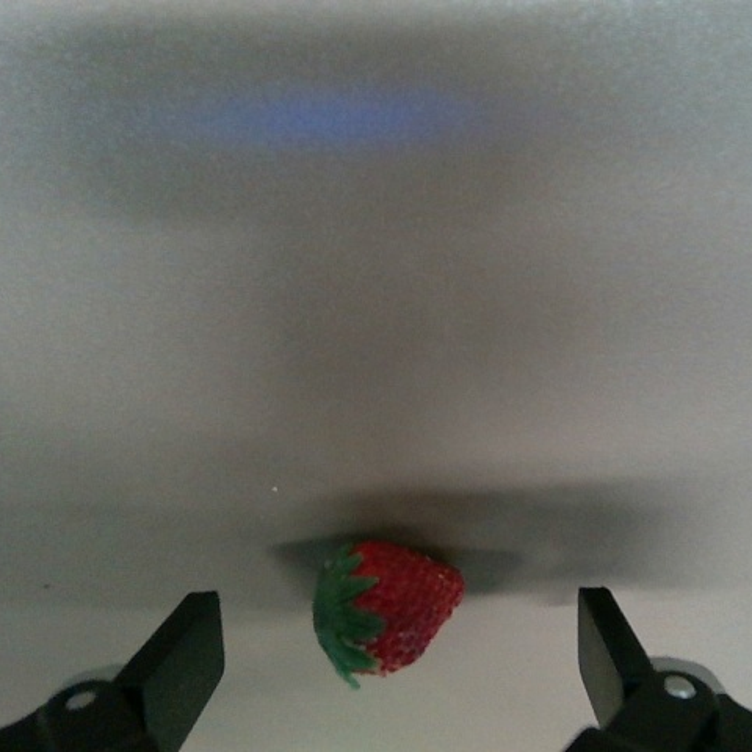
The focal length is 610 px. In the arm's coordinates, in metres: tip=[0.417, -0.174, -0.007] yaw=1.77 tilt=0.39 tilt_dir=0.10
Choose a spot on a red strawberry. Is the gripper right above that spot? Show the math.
Red strawberry: pixel (386, 596)
Spot straight below the gripper: (401, 599)
Error right in the picture ≈ -0.002 m
Error up in the picture ≈ 0.020 m
Picture right, in the arm's axes = (cos(yaw), sin(yaw)) = (cos(1.77), sin(1.77)) = (-0.198, 0.980)
Picture up, in the arm's axes = (-sin(yaw), cos(yaw)) = (-0.980, -0.198)
Move = error right × picture right + error up × picture up = -0.002 × (-0.198, 0.980) + 0.020 × (-0.980, -0.198) = (-0.019, -0.006) m
New position = tip + move = (0.417, -0.174) + (-0.019, -0.006) = (0.398, -0.180) m
Distance to move = √((-0.019)² + (-0.006)²) = 0.01992 m
Lined up (within 0.02 m)? 0.01992 < 0.02, so yes
